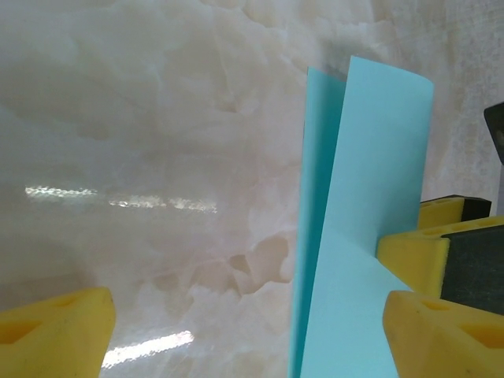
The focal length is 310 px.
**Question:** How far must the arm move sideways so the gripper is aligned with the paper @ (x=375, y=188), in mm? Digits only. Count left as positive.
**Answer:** -71

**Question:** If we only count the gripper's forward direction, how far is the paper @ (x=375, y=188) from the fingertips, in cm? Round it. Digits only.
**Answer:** 9

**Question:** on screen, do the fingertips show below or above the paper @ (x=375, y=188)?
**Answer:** below

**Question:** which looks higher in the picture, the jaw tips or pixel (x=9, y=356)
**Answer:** the jaw tips

